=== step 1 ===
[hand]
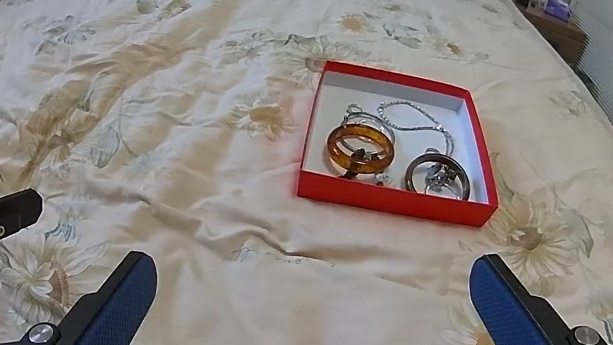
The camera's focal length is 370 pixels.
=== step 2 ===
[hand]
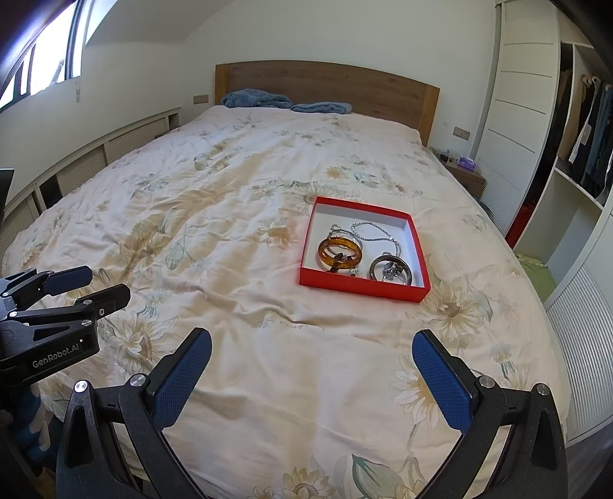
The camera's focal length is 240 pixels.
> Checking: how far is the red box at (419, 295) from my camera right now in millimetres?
340
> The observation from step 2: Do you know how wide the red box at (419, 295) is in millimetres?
218
